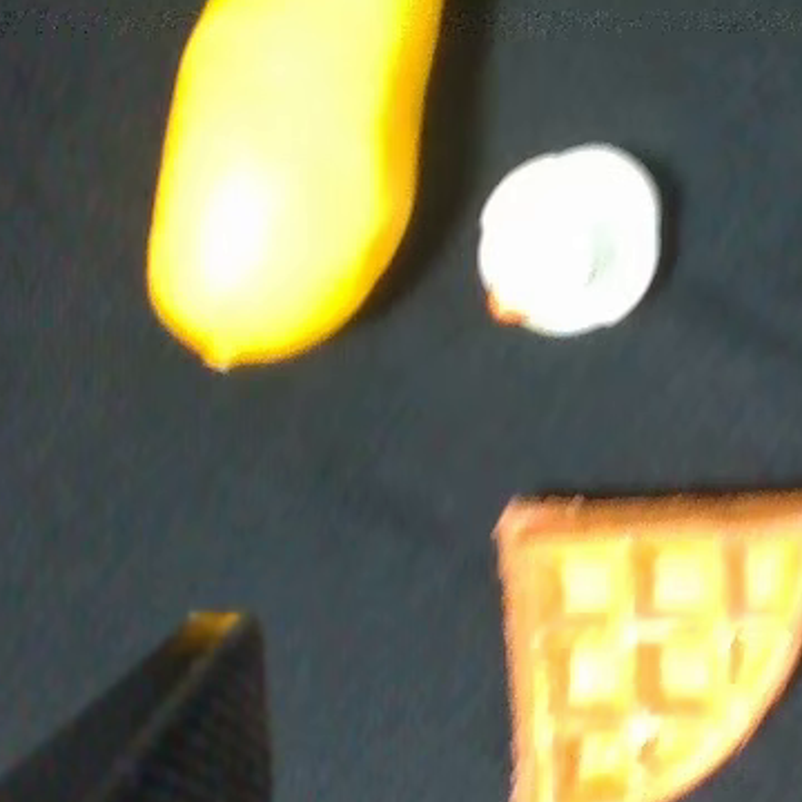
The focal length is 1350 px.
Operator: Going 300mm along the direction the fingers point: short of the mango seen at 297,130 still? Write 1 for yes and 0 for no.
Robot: 0
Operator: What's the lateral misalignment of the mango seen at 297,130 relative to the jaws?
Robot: left by 6.9cm
